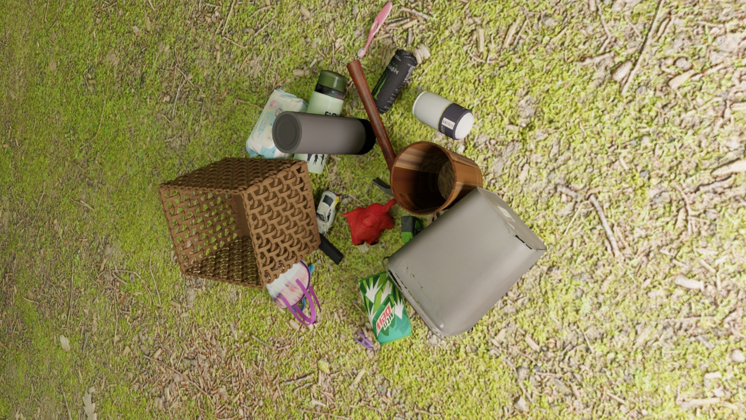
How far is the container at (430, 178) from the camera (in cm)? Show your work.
Opposite edges: (390, 178), (483, 178)
Physical size parallel to the image plane ≈ 17.7 cm
Size in pixels = 483 - 390 = 93 px
Focal length ≈ 530 px
Distance = focal length * physical size / size in pixels = 530 * 17.7 / 93 = 100.9 cm
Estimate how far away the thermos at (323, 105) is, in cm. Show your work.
Opposite edges: (339, 73), (309, 171)
Physical size parallel to the image plane ≈ 23.7 cm
Size in pixels = sqrt((339 - 309)^2 + (171 - 73)^2) = 102 px
Distance = focal length * physical size / size in pixels = 530 * 23.7 / 102 = 123.1 cm
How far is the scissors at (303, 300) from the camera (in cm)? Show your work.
Opposite edges: (312, 263), (301, 310)
Physical size parallel to the image plane ≈ 11.9 cm
Size in pixels = sqrt((312 - 301)^2 + (310 - 263)^2) = 48 px
Distance = focal length * physical size / size in pixels = 530 * 11.9 / 48 = 131.4 cm
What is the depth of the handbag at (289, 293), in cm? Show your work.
Opposite edges: (281, 274), (315, 321)
Physical size parallel to the image plane ≈ 14.1 cm
Size in pixels = sqrt((315 - 281)^2 + (321 - 274)^2) = 58 px
Distance = focal length * physical size / size in pixels = 530 * 14.1 / 58 = 128.8 cm
